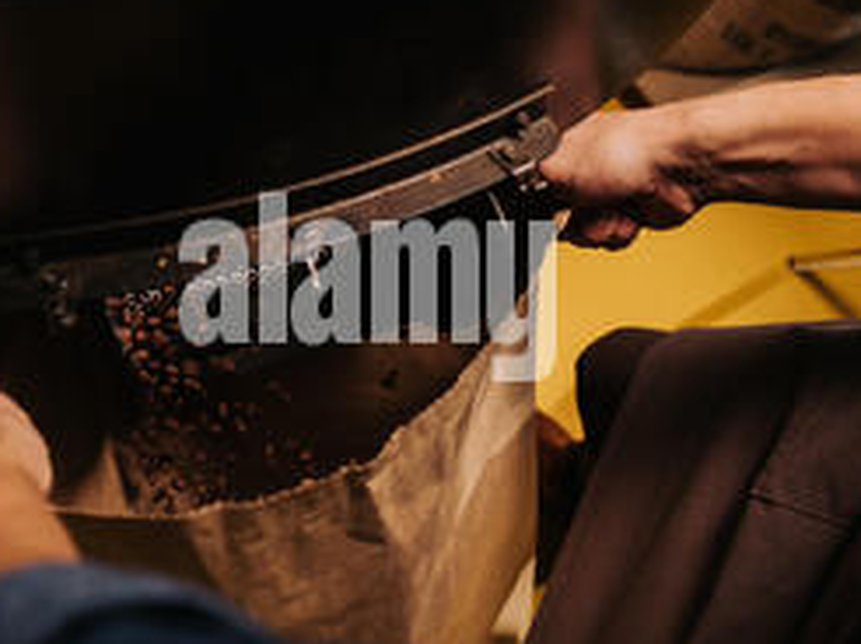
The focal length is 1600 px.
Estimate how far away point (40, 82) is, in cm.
85.0
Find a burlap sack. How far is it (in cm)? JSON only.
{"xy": [362, 533], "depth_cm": 124.1}
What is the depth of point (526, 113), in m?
1.018
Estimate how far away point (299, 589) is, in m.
1.289
